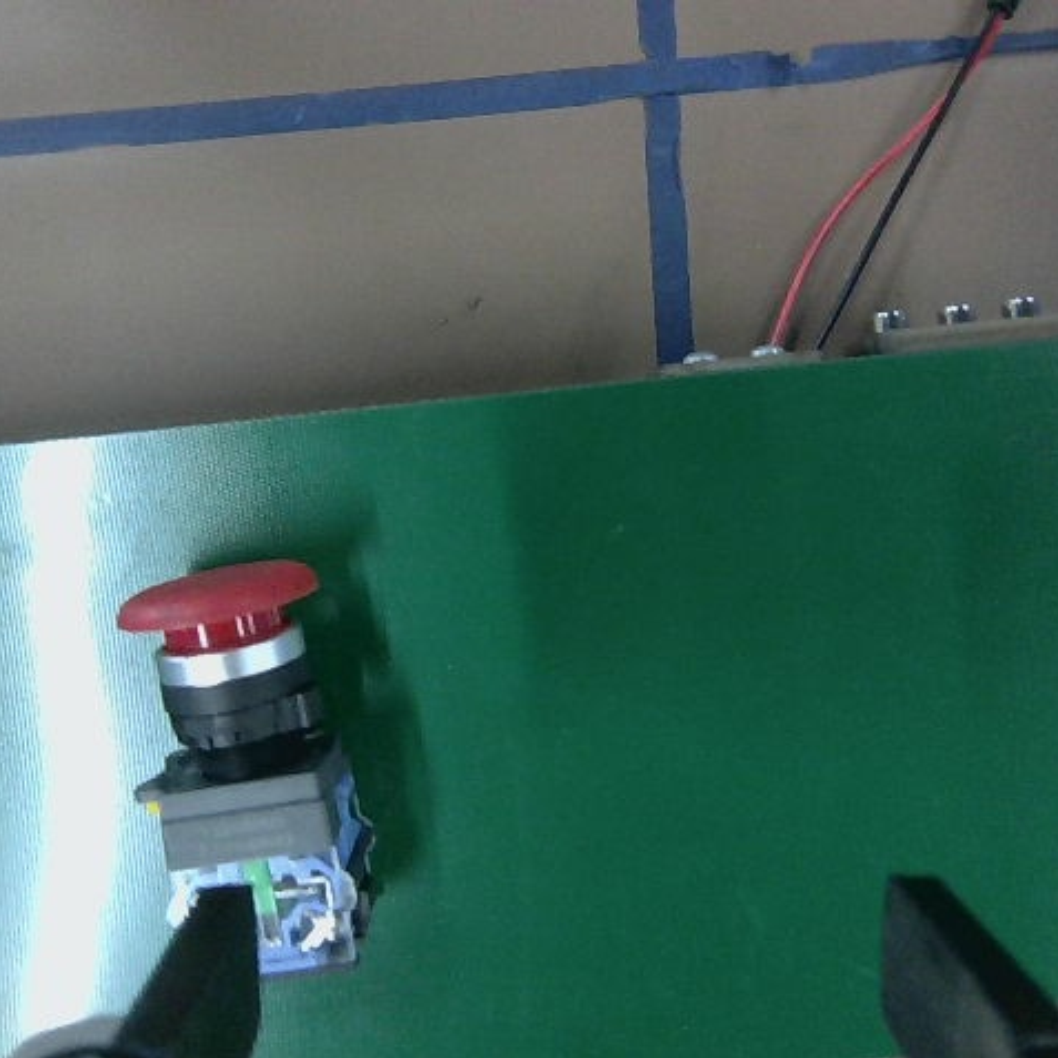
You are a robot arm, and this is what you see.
Operator: I'm curious how wide the red button is. Answer in m. Tell me briefly.
Robot: Best guess: 0.017 m.
Operator: depth from camera for the red button
Answer in m. Tell me briefly.
Robot: 0.205 m.
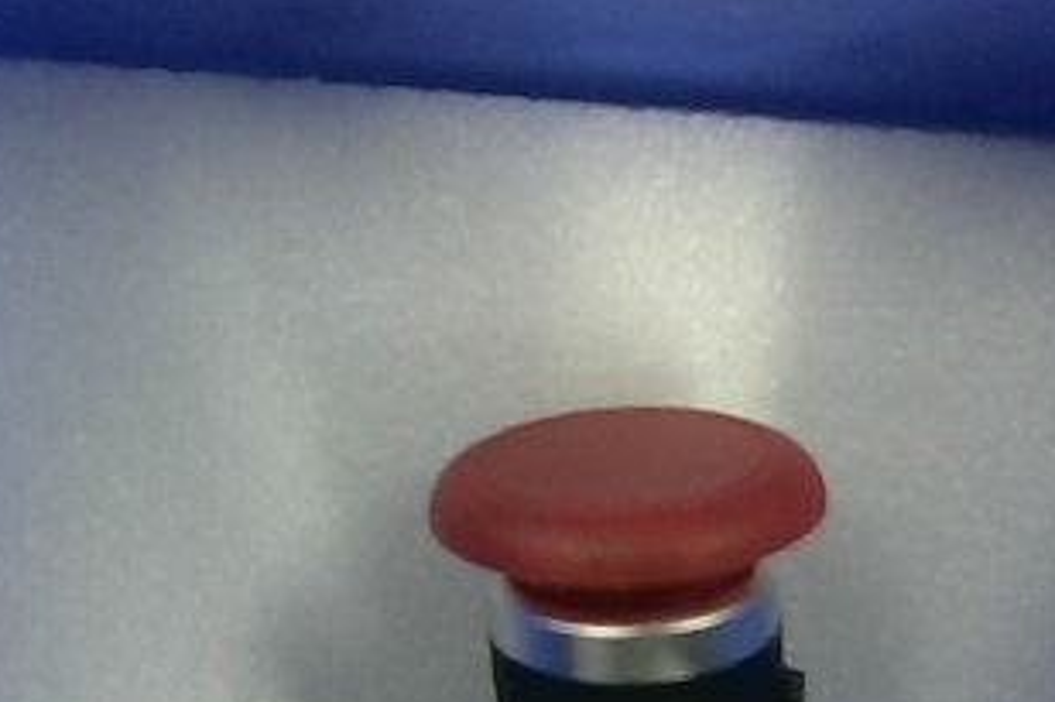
Operator: depth from camera for the red button
Answer in m. Tell me briefly.
Robot: 0.149 m.
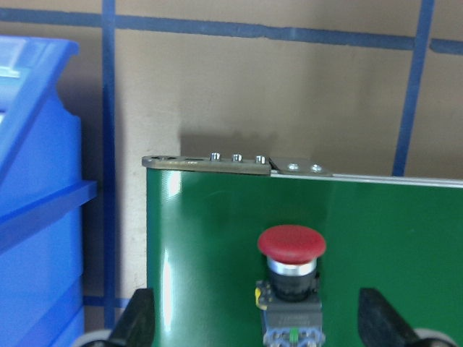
Operator: depth from camera for the blue bin
Answer in m. Tell me briefly.
Robot: 0.217 m.
